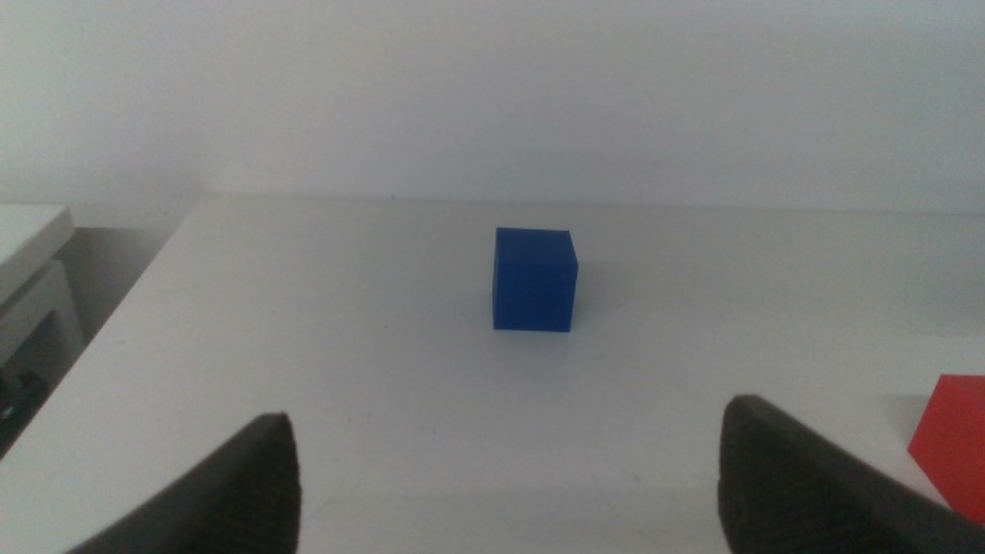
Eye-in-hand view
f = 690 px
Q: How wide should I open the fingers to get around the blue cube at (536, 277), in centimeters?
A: About 5.2cm
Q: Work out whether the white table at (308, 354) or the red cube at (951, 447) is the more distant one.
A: The white table
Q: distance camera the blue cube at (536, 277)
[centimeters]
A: About 43.9cm
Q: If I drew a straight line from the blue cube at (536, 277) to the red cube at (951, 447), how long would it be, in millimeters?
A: About 235mm
